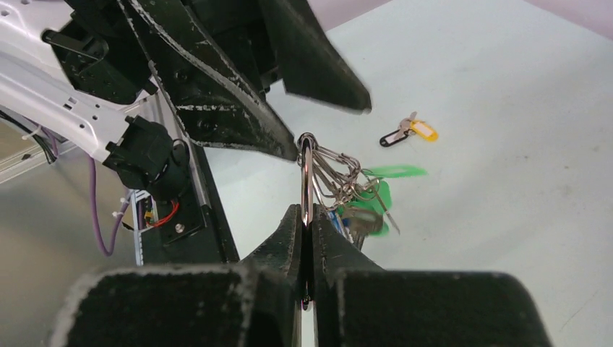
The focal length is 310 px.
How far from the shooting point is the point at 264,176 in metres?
0.520

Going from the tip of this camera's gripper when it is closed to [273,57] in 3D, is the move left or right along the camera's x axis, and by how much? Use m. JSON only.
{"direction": "left", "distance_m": 0.023}

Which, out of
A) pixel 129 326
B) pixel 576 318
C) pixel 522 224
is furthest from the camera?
pixel 522 224

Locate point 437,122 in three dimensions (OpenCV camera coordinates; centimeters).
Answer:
(20.8, -8.5, 50.2)

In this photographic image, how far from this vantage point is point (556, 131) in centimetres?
44.7

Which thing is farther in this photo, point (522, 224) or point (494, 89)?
point (494, 89)

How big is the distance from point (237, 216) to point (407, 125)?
0.309 m

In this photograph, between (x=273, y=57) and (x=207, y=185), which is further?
(x=207, y=185)

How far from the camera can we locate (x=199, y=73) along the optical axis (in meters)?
0.162

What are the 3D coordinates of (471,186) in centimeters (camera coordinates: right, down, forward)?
(22.6, 1.7, 43.0)

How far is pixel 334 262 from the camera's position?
79 millimetres

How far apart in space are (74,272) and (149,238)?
13.7 cm

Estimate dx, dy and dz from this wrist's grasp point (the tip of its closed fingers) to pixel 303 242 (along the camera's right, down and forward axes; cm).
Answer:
(-0.1, 0.5, -5.0)

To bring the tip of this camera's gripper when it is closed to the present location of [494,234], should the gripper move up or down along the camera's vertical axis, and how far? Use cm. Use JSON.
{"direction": "down", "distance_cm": 5.8}

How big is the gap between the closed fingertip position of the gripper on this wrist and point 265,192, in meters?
0.358

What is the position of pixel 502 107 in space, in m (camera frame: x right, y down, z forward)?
(0.308, -0.107, 0.490)

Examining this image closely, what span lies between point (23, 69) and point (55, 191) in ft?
1.183

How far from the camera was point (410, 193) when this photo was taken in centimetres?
44.5

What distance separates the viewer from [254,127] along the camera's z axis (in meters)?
0.155

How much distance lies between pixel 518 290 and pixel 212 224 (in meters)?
0.486

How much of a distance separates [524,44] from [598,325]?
18.27 inches

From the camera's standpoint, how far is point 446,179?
444 mm

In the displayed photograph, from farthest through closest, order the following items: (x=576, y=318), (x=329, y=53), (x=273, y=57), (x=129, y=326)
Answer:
(x=576, y=318)
(x=273, y=57)
(x=329, y=53)
(x=129, y=326)

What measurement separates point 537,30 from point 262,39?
23.84 inches

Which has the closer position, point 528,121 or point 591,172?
point 591,172

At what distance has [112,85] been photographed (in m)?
0.265

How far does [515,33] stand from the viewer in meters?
0.573
